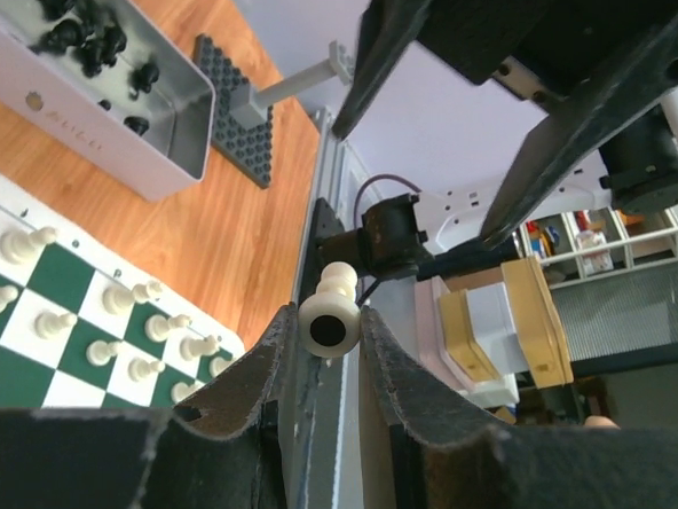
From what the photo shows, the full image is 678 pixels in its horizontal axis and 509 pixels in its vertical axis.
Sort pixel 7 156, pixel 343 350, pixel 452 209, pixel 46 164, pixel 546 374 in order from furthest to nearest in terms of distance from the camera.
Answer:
pixel 546 374 → pixel 452 209 → pixel 46 164 → pixel 7 156 → pixel 343 350

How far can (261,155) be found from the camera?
0.567 meters

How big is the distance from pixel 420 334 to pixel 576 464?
90.2 cm

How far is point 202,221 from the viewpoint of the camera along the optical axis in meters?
0.455

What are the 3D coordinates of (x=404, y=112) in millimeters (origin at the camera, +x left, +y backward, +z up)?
(-111, -838, 239)

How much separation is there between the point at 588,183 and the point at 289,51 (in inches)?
19.49

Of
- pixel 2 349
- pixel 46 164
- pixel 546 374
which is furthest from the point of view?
pixel 546 374

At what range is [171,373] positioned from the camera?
370 millimetres

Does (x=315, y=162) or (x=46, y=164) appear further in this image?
(x=315, y=162)

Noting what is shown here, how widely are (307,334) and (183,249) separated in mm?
314

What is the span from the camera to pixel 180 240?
423mm

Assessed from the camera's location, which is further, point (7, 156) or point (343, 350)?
point (7, 156)

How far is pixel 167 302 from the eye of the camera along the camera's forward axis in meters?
0.388

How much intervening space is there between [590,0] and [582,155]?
0.203 feet

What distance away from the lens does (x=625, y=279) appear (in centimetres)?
424.4

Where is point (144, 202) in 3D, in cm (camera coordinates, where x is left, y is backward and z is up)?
(15.7, -39.7, 4.2)

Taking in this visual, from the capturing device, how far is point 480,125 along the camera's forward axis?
33.34 inches

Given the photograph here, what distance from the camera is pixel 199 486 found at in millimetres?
42

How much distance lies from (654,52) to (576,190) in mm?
349

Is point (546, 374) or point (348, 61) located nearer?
point (348, 61)

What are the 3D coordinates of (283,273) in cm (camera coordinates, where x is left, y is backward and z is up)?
(6.3, -56.2, -2.1)

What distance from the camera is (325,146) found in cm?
78.3

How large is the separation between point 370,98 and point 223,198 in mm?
355
